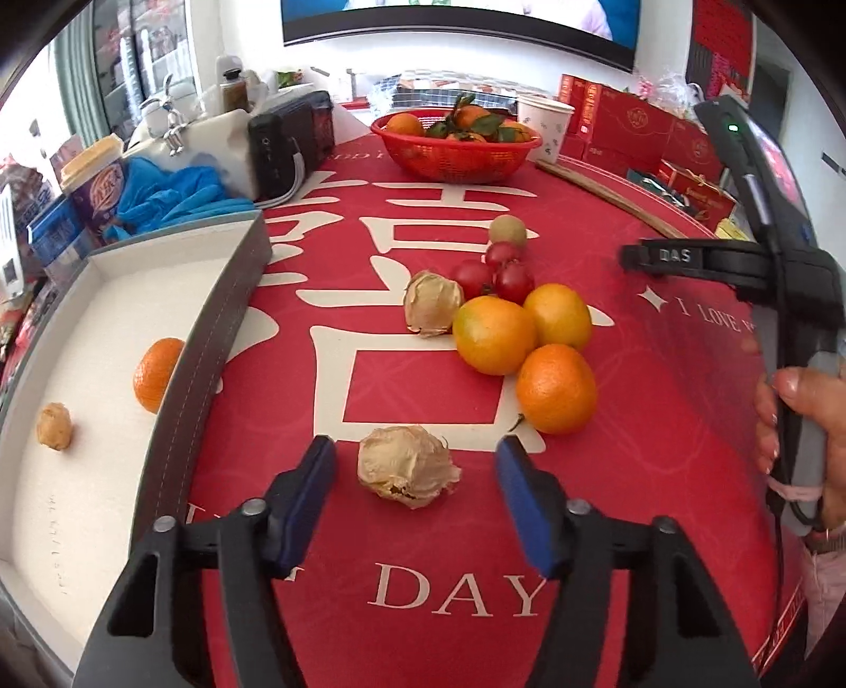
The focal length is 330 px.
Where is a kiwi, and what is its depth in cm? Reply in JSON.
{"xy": [508, 231], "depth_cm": 18.6}
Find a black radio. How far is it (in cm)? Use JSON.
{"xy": [291, 141], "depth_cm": 21.4}
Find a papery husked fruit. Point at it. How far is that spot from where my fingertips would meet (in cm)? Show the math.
Where the fingertips would meet: at (414, 446), depth: about 13.1 cm
Papery husked fruit: at (406, 467), depth: about 9.8 cm
Ahead = object depth - fingertip depth = 9.8 - 13.1 = -3.3 cm
Right of the fingertips: about -0.2 cm
Down from the fingertips: about -0.2 cm
Distance = sqrt(ahead^2 + right^2 + down^2) = sqrt((-3.3)^2 + (-0.2)^2 + (-0.2)^2) = 3.3 cm
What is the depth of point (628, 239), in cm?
22.9
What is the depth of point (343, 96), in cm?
121.7
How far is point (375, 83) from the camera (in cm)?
115.1
